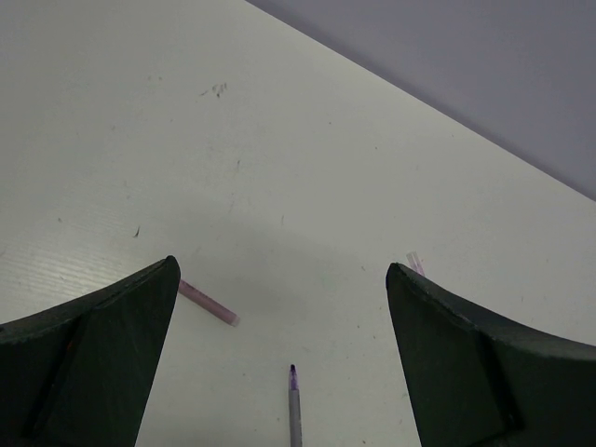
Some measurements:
Starting a slow upward pan at the bottom of the picture, which would a viewer see before the other: the red pen near [207, 302] or the grey pen near [295, 405]?
the grey pen
Seen from the wrist camera, if the arm fetches the red pen near [207, 302] and brings it back to the gripper's starting point, is the trip out a move to the left?
yes
